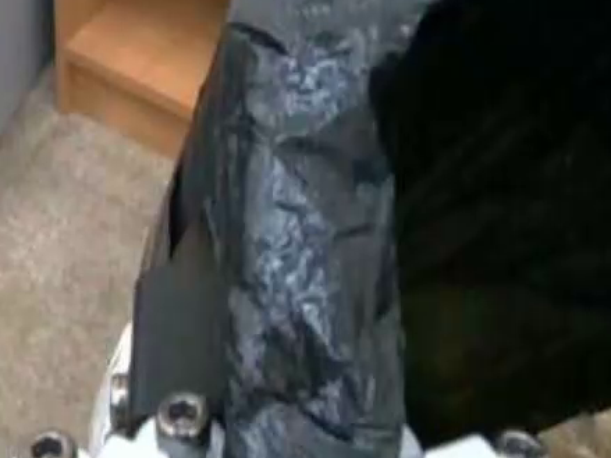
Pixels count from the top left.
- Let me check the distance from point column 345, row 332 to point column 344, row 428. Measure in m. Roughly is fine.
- 0.01 meters
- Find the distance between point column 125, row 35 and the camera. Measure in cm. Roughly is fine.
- 74 centimeters
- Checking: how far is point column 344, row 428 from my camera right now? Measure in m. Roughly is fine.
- 0.09 meters
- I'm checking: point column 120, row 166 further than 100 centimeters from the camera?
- nope
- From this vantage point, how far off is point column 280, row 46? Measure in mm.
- 103 millimeters
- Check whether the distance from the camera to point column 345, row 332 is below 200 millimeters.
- yep
